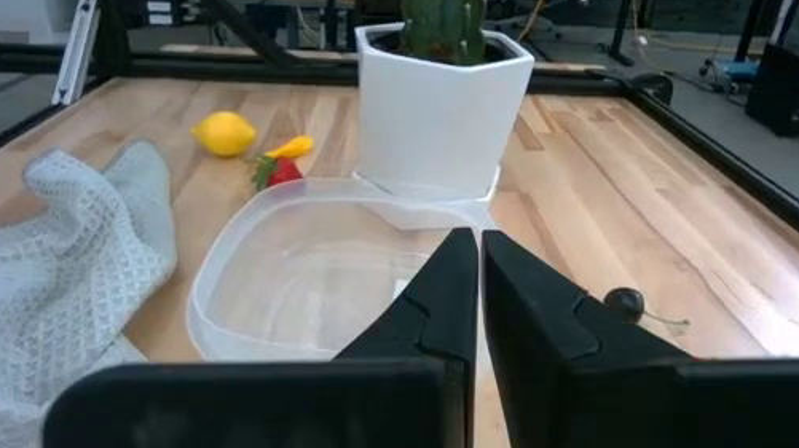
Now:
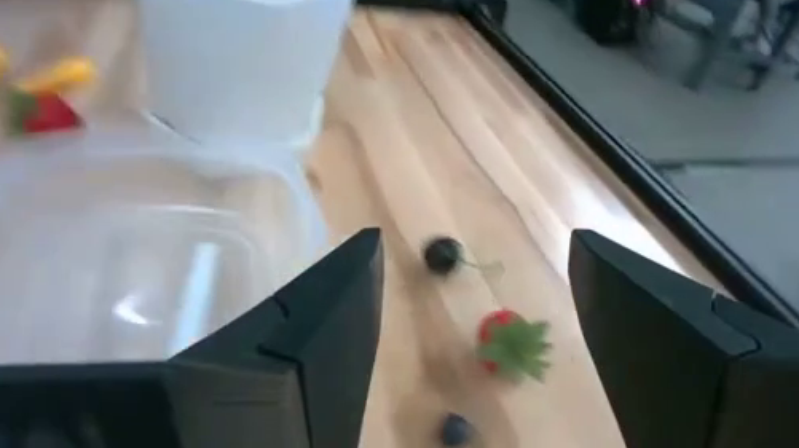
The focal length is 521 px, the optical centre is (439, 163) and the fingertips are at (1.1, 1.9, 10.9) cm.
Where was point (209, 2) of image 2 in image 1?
[417, 72]
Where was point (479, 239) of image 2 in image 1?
[664, 299]
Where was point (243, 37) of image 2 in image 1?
[441, 100]
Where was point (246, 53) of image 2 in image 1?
[443, 114]
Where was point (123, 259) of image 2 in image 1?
[336, 286]
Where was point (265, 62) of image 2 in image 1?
[458, 122]
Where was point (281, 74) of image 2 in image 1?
[470, 133]
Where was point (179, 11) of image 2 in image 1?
[392, 82]
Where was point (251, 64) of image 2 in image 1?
[446, 124]
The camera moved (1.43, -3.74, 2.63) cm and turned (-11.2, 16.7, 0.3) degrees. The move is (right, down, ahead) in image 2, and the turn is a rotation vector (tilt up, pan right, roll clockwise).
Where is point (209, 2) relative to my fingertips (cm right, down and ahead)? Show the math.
Match in image 1: (417, 72)
Lens distortion: small
With the camera's turn undone = (417, 72) rotated by (11.2, -16.7, -0.3) degrees = (251, -47)
Disparity in y = -47 - 2 = -49 px
Pixels from centre = -47 - 163 = -210 px
Depth = (focal length · move down - pixels from centre · move ahead) / disparity = (521 · (-3.74) - (-210) · 2.63) / (-49) = (-1948.54 - (-552.3)) / (-49) = -1396.24 / (-49) = 28.5 cm
Right of the camera ≈ -12.8 cm
Down from the camera ≈ -8.9 cm
From the fingertips = (right, down, depth) - fingertips = (-12.8, -8.9, 28.5) - (1.1, 1.9, 10.9) = (-13.9, -10.8, 17.6) cm
Between the fingers? no
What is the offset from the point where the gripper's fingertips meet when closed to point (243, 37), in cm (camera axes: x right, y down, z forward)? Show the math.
Match in image 1: (441, 100)
Lens distortion: small
With the camera's turn undone = (441, 100) rotated by (11.2, -16.7, -0.3) degrees = (280, -13)
Disparity in y = -13 - 37 = -50 px
Pixels from centre = -13 - 163 = -176 px
Depth = (focal length · move down - pixels from centre · move ahead) / disparity = (521 · (-3.74) - (-176) · 2.63) / (-50) = (-1948.54 - (-462.88)) / (-50) = -1485.66 / (-50) = 29.7 cm
Right of the camera = (x - centre x) · depth / focal length = (243 - 439) · 29.7 / 521 = -11.2 cm
Down from the camera = (y - centre y) · depth / focal length = (37 - 163) · 29.7 / 521 = -7.2 cm
From the fingertips = (right, down, depth) - fingertips = (-11.2, -7.2, 29.7) - (1.1, 1.9, 10.9) = (-12.3, -9.1, 18.8) cm
Between the fingers? no
